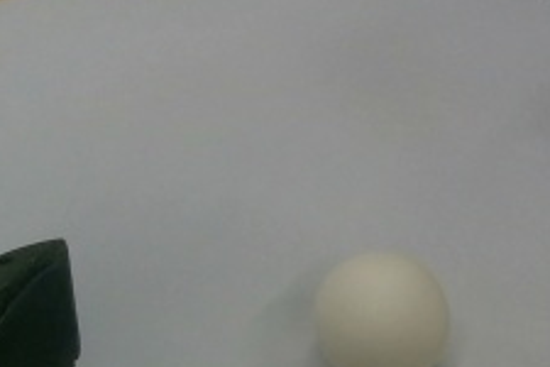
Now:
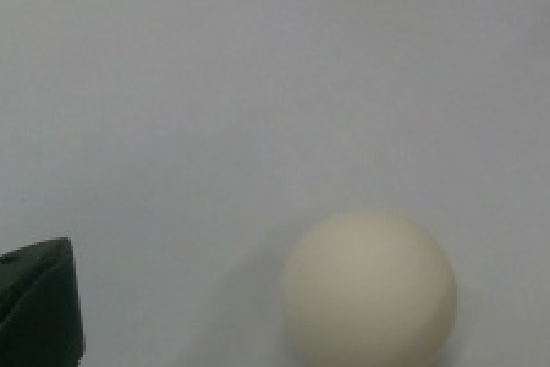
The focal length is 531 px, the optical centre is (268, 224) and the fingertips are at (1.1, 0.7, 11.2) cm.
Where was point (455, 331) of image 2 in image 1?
[450, 352]
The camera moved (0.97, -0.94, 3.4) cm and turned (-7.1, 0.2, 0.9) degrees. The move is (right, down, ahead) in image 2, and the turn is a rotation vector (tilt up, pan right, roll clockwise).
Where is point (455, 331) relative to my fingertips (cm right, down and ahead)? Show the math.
In image 1: (450, 352)
Lens distortion: small
Without the rotation = (450, 352) rotated by (7.1, -0.2, -0.9) degrees = (446, 281)
Shift in y = 281 - 331 = -50 px
Pixels from centre = 281 - 224 = 57 px
Depth = (focal length * move down - pixels from centre * move ahead) / shift = (531 * (-0.94) - 57 * 3.4) / (-50) = (-499.14 - 193.8) / (-50) = -692.94 / (-50) = 13.9 cm
Right of the camera = (x - centre x) * depth / focal length = (455 - 268) * 13.9 / 531 = 4.9 cm
Down from the camera = (y - centre y) * depth / focal length = (331 - 224) * 13.9 / 531 = 2.8 cm
Offset = (right, down, depth) - fingertips = (4.9, 2.8, 13.9) - (1.1, 0.7, 11.2) = (3.8, 2.1, 2.7) cm
Would the fingertips close on that exact spot? no
